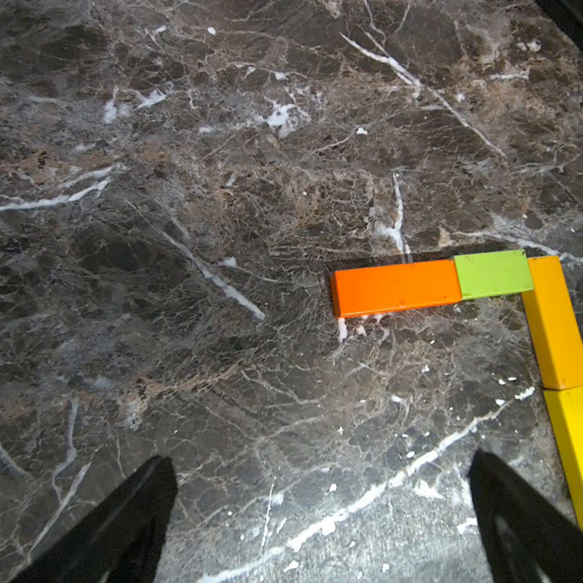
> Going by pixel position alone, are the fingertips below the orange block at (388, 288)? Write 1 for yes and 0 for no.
1
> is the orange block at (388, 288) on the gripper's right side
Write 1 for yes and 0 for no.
1
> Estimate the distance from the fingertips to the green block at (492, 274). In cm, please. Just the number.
19.7
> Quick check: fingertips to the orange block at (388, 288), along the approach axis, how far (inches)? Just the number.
5.2
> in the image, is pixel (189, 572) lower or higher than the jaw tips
lower
